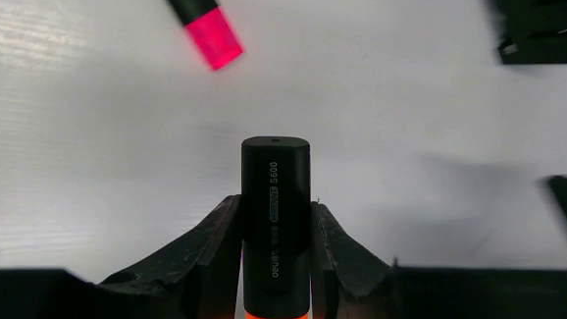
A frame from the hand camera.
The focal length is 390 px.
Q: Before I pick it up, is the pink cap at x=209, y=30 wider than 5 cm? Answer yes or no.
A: No
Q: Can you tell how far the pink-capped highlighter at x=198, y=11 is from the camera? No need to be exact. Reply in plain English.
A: In camera coordinates, the pink-capped highlighter at x=198, y=11 has a depth of 23 cm.
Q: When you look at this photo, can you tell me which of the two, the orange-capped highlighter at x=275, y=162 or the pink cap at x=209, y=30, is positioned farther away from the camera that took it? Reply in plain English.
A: Looking at the orange-capped highlighter at x=275, y=162 and the pink cap at x=209, y=30, the one further back is the pink cap.
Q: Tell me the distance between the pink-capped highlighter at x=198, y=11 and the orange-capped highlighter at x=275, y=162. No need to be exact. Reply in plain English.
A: A string stretched from the pink-capped highlighter at x=198, y=11 to the orange-capped highlighter at x=275, y=162 would measure 14 cm.
